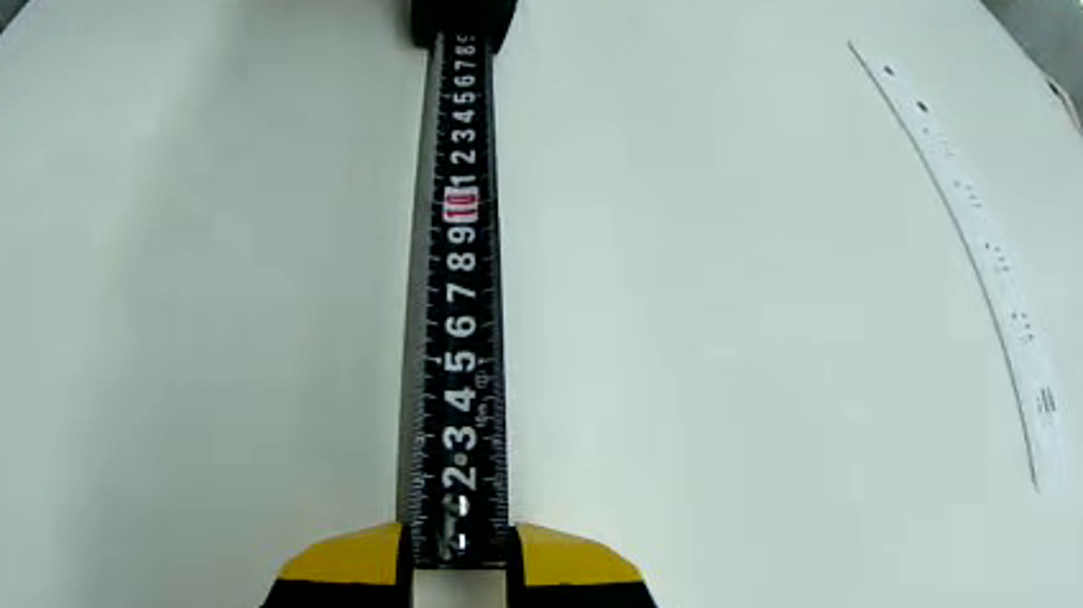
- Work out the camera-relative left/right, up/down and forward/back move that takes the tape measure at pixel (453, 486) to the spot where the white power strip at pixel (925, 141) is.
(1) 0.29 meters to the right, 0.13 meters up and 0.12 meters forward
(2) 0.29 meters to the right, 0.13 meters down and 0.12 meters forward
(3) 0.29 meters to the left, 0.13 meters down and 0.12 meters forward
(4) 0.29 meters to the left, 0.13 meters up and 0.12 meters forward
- 1
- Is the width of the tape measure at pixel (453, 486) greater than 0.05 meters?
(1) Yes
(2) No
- 2
